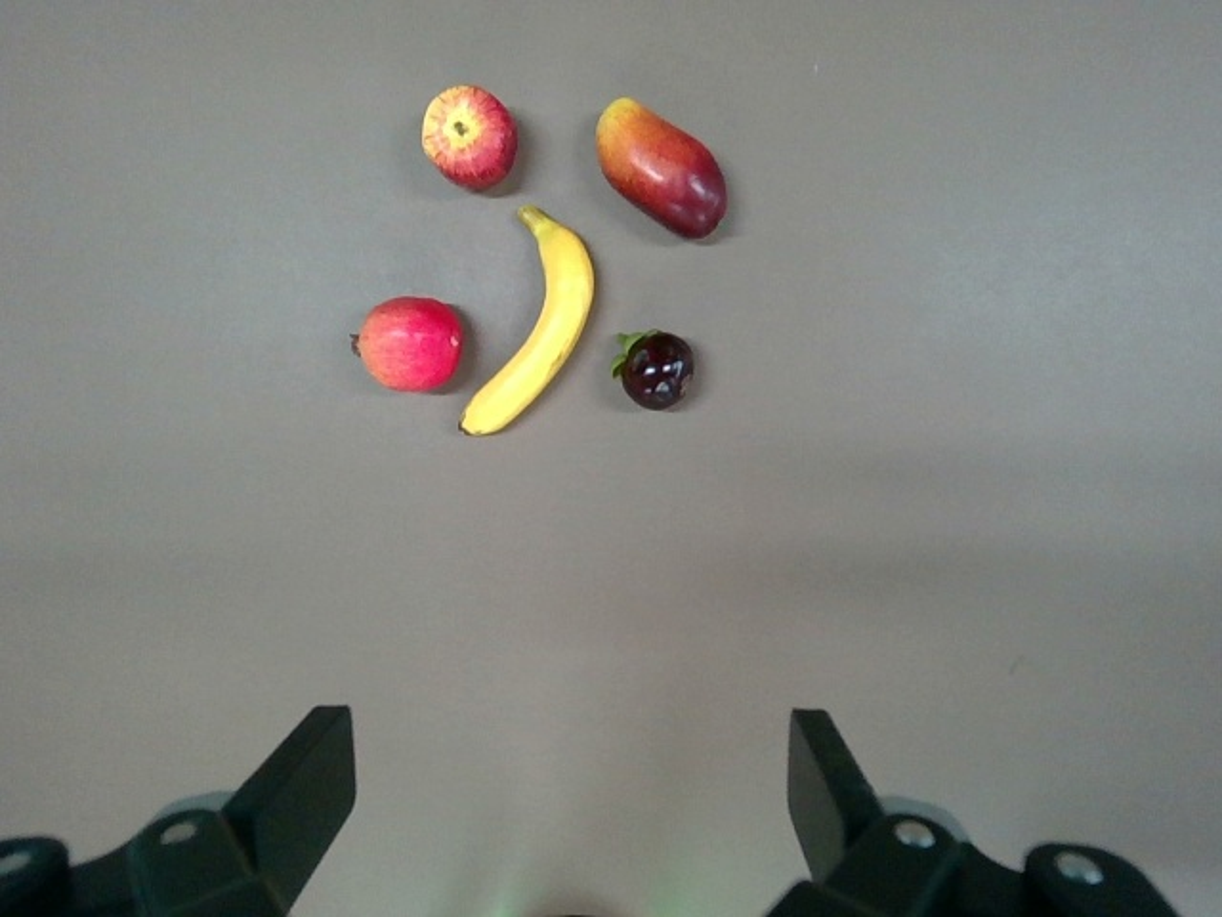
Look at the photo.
Keeping the apple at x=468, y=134 where it is, which way must the dark round fruit at x=655, y=371 be moved to reach it, right or left?
[A] left [B] right
Answer: A
Toward the dark round fruit at x=655, y=371, how far does the banana at x=531, y=367 need to go in each camera direction: left/right, up/down, forward/back?
[A] left by 98 mm; down by 6 mm; back by 20 mm [B] right by 98 mm; down by 6 mm; back by 20 mm
Answer: B
Would a 70 mm gap between the fingers be too small for the dark round fruit at x=655, y=371?
[A] No [B] Yes
Answer: A
quick one: in the image, would the banana go down or up to get to the apple?
[A] up [B] down
Answer: A
